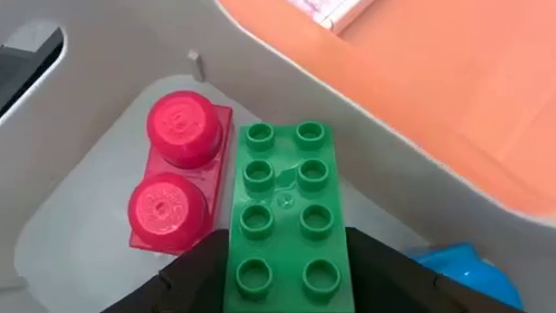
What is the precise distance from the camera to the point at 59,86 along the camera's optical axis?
126 millimetres

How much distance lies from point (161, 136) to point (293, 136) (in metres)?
0.047

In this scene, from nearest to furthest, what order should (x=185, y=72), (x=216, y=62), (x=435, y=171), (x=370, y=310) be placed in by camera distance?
(x=370, y=310)
(x=435, y=171)
(x=216, y=62)
(x=185, y=72)

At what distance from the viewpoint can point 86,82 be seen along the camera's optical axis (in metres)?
0.135

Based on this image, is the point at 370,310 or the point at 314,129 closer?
the point at 370,310

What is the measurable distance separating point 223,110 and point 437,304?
109 mm

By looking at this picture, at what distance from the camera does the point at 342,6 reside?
166mm

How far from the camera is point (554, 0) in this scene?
0.641 ft

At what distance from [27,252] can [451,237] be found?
0.172 meters

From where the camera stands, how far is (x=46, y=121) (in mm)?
129

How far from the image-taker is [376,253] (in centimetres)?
8.6

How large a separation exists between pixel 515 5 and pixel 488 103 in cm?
5.7

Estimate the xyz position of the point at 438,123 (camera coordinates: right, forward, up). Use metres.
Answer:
(0.073, 0.172, 0.015)

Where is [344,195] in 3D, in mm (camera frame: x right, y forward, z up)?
(28, 158, -17)

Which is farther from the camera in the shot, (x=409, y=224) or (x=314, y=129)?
(x=409, y=224)

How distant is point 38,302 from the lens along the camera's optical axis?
138 millimetres

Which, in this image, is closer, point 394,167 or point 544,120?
point 394,167

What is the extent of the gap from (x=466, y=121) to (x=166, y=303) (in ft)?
0.529

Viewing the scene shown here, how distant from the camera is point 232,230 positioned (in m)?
0.094

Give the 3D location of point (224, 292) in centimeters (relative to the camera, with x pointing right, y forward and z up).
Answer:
(-1.3, 8.4, -3.2)

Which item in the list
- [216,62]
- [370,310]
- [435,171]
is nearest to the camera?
[370,310]

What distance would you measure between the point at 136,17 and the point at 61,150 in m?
0.062

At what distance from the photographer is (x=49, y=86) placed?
0.122 m
